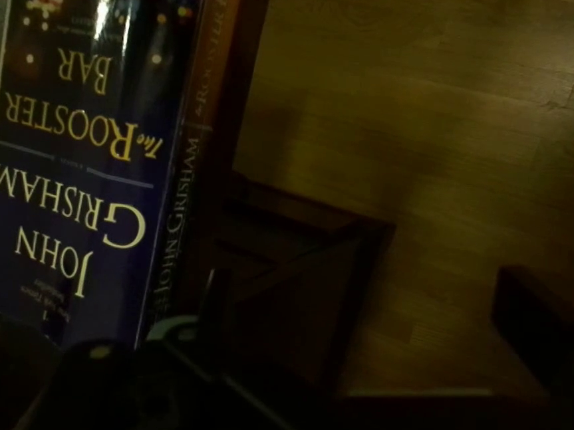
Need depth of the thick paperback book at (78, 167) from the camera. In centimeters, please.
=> Roughly 22.5 centimeters from the viewpoint.
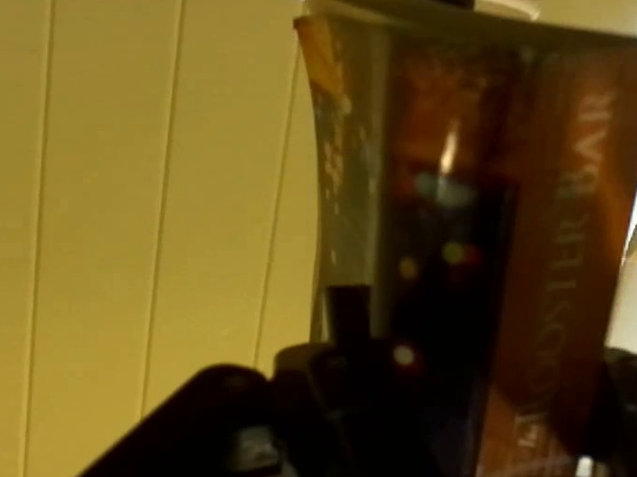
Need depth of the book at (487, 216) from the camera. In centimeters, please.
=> Roughly 11.4 centimeters from the viewpoint.
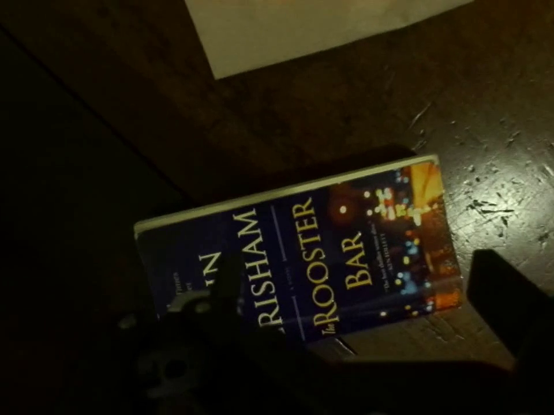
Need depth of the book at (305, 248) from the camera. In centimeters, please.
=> Roughly 26.1 centimeters from the viewpoint.
